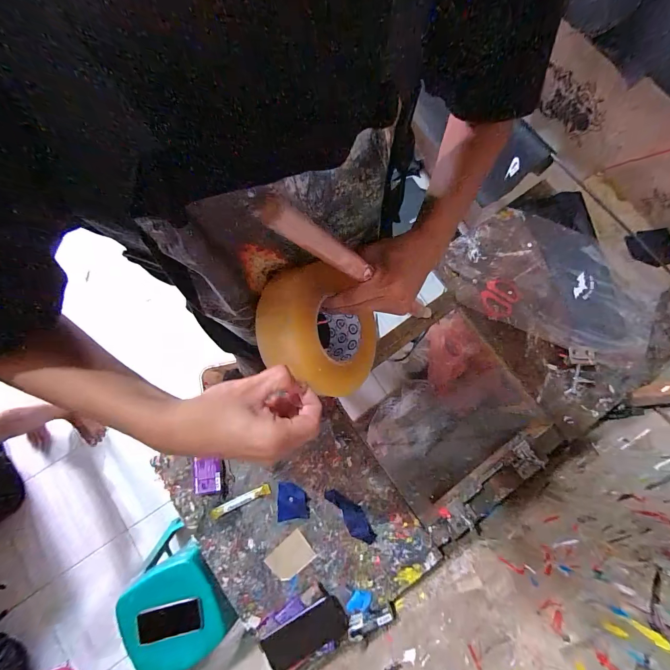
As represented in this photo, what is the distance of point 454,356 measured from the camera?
1.22m

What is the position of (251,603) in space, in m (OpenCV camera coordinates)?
(-0.181, 0.584, 0.689)

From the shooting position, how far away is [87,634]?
4.051 feet

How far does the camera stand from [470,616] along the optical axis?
1.807ft

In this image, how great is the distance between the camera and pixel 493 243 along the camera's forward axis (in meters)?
0.84

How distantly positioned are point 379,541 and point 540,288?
73.2cm

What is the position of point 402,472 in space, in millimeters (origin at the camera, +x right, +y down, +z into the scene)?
(251, 509, 1162)

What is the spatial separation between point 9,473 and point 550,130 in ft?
7.81

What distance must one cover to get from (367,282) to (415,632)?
678mm

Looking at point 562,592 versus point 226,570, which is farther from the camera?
point 226,570

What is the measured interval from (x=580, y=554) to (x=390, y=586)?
1.251 feet

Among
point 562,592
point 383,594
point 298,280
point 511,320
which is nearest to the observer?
point 298,280

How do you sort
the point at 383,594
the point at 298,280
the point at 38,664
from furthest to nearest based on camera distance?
the point at 38,664 > the point at 383,594 > the point at 298,280

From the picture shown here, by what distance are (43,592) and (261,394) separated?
1.87 metres

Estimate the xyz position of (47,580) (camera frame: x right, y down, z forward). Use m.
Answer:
(-1.224, 1.044, 1.361)

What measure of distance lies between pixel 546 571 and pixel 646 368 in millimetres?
564

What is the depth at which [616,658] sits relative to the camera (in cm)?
38.1

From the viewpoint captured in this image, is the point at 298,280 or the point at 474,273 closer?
the point at 298,280

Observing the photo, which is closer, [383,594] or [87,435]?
[383,594]

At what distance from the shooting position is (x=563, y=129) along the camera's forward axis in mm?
951

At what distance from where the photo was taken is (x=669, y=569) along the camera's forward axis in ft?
1.40

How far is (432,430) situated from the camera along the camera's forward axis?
4.004 feet

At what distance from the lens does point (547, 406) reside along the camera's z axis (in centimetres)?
76.1
